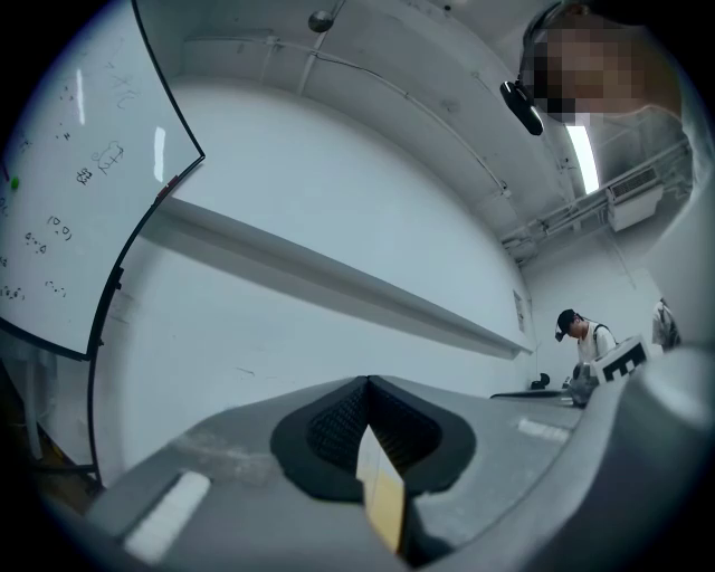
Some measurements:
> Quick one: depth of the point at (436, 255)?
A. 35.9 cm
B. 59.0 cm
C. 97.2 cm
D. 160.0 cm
C. 97.2 cm
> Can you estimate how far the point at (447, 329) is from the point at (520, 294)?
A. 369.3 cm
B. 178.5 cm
B. 178.5 cm
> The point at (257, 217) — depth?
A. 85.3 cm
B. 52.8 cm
B. 52.8 cm
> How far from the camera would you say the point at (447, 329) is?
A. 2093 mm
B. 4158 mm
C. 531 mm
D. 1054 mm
D. 1054 mm
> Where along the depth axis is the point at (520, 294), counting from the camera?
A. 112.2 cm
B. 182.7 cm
B. 182.7 cm
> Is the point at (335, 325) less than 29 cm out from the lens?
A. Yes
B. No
B. No
